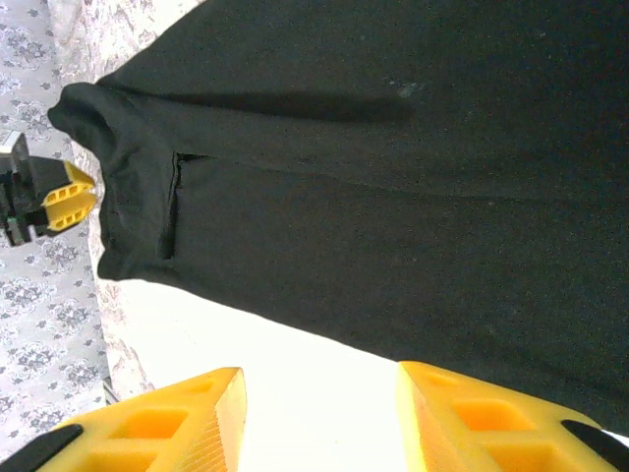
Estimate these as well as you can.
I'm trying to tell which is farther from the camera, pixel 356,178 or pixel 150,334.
pixel 150,334
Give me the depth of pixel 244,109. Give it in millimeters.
259
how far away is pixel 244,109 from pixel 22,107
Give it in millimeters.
580
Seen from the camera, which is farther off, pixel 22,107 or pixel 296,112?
pixel 22,107
